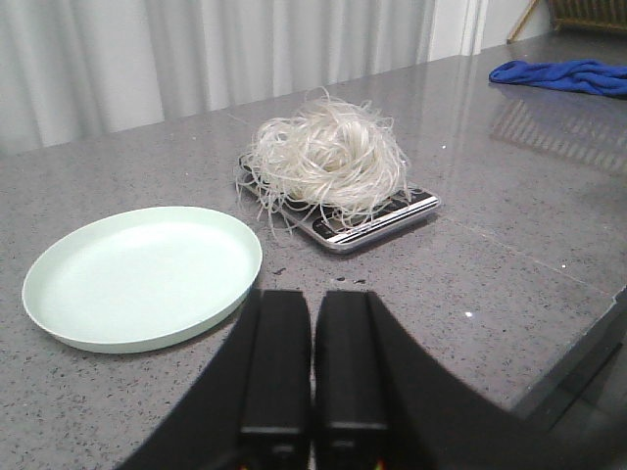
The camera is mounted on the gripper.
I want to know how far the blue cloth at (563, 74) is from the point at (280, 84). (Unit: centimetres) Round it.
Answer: 54 cm or so.
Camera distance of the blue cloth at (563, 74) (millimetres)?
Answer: 926 mm or so.
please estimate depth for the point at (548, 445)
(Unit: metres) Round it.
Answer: About 0.06 m from the camera.
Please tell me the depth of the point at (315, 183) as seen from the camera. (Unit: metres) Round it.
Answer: Depth: 0.44 m.
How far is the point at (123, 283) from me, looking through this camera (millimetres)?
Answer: Estimated at 397 mm.
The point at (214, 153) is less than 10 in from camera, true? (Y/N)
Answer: N.
